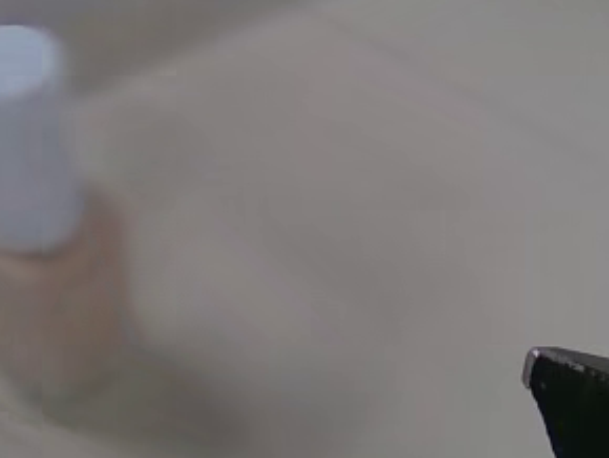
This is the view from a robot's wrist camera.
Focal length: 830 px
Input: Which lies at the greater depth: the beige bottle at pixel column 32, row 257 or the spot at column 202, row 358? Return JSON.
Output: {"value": "spot at column 202, row 358"}
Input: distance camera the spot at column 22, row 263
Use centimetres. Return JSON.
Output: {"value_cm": 17.7}
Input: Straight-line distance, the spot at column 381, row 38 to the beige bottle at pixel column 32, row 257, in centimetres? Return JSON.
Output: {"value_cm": 20.6}
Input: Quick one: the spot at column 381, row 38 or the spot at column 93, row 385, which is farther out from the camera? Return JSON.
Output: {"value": "spot at column 381, row 38"}
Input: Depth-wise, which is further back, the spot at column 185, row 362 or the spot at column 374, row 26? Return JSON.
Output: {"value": "spot at column 374, row 26"}
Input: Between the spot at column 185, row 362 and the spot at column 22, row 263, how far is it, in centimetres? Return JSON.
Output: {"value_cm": 7.0}
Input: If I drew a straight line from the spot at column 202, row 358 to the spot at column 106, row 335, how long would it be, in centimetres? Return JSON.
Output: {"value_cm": 3.7}
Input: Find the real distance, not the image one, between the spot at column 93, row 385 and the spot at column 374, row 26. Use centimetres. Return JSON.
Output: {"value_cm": 19.7}
